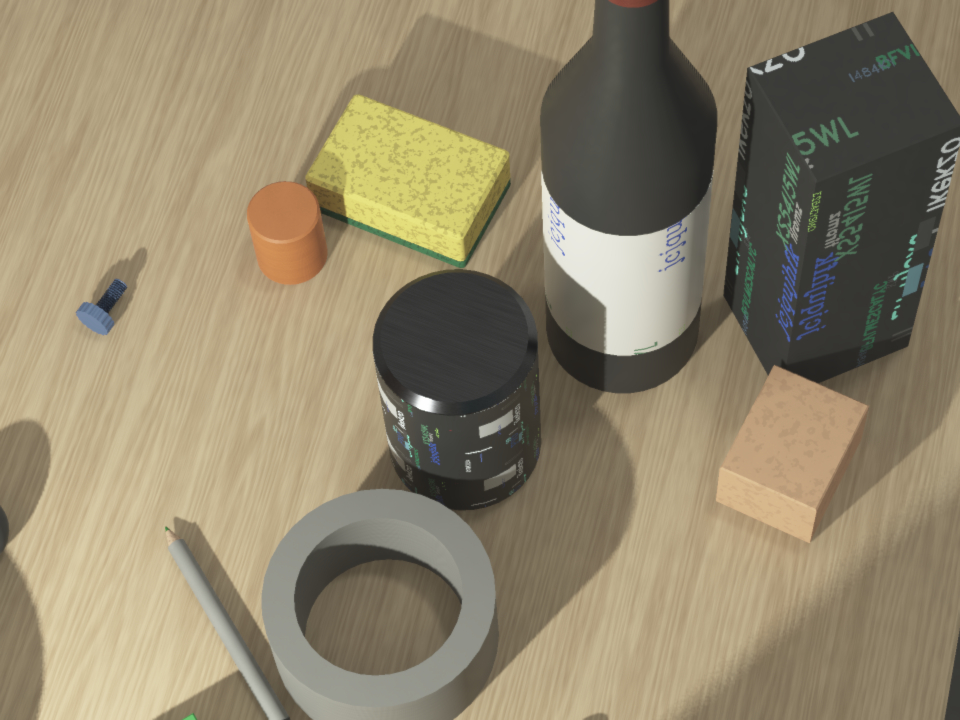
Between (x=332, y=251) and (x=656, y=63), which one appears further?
(x=332, y=251)

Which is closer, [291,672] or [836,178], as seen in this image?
[836,178]

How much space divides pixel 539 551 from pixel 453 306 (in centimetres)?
13.6

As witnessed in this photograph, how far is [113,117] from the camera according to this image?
1244mm

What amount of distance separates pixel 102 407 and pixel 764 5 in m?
0.412

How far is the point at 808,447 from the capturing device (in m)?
1.097

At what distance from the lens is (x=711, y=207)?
1.204 metres

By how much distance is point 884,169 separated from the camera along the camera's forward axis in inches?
39.05

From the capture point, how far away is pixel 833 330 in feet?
3.636

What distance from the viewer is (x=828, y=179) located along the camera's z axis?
979mm

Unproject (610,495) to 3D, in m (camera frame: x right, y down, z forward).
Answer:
(0.063, 0.065, 1.131)

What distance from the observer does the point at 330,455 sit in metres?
1.147

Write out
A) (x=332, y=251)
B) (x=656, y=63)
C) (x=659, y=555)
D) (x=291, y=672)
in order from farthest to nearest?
(x=332, y=251), (x=659, y=555), (x=291, y=672), (x=656, y=63)

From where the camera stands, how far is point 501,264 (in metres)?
1.193

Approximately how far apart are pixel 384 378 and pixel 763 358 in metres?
0.211

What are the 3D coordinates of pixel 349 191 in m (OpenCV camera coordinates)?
(-0.065, -0.084, 1.181)

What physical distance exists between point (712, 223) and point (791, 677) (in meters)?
0.246
